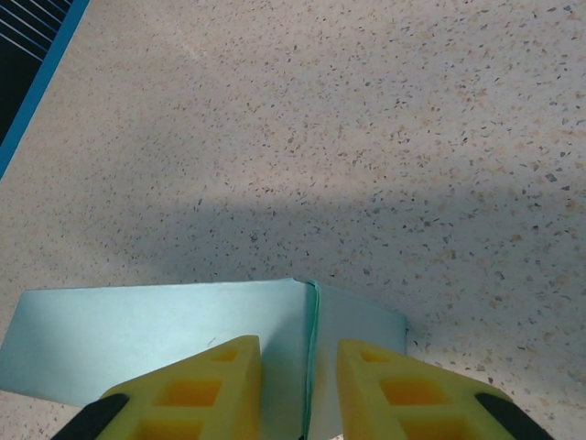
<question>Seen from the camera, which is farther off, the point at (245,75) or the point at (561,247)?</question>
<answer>point at (245,75)</answer>
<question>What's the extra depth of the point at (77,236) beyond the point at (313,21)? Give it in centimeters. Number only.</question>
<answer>6.9</answer>
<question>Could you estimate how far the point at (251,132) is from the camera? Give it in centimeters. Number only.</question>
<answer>27.4</answer>
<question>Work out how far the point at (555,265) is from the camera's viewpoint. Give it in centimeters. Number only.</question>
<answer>15.5</answer>
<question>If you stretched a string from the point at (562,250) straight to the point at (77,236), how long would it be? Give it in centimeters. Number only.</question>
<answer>38.3</answer>
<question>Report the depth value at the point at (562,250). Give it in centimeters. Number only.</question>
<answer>15.5</answer>
